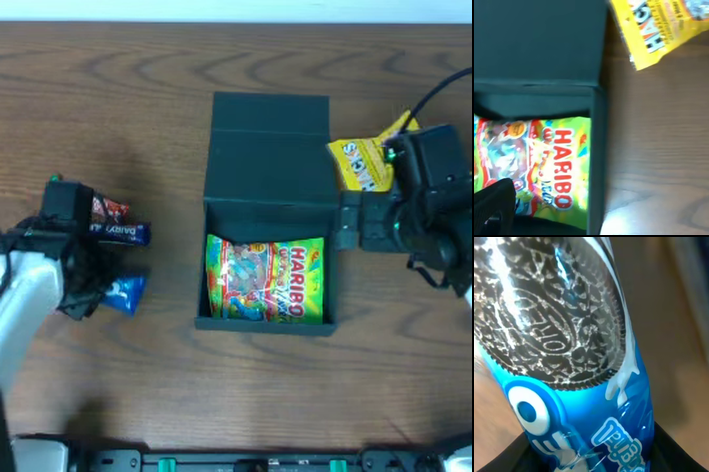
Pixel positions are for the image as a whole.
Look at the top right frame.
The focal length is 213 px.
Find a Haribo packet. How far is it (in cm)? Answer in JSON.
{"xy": [526, 164], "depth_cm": 27.5}
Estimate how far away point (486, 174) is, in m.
0.28
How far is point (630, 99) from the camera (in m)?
0.28
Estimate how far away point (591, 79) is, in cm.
20.9
